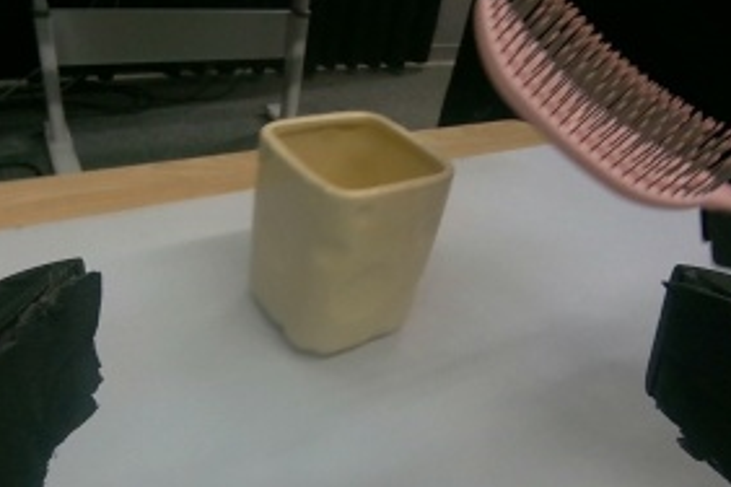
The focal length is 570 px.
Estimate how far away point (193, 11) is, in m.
1.635
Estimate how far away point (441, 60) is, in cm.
278.7
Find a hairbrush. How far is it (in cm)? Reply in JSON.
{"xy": [657, 148], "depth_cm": 21.3}
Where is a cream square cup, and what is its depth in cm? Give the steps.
Location: (366, 169)
Edge pixels: (338, 350), (360, 113)
Size in the image = sqrt((360 - 338)^2 + (350 - 113)^2) = 238 px
Real size: about 13.7 cm
Depth = focal length * real size / size in the image = 570 * 13.7 / 238 = 32.8 cm
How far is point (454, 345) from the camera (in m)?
0.346
